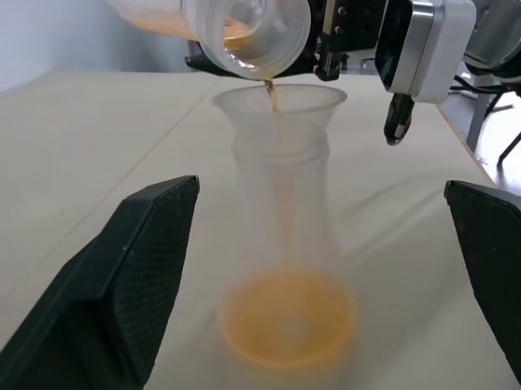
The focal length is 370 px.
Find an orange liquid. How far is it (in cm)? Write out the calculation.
Location: (289, 319)
Endpoints: (222, 333), (352, 305)
Apparent size = sqrt((352 - 222)^2 + (333 - 305)^2) = 133 px
Real size ≈ 8.1 cm
Distance = focal length * real size / apparent size = 370 * 8.1 / 133 = 22.5 cm
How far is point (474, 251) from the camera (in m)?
0.085
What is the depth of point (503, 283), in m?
0.073
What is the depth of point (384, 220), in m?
0.309
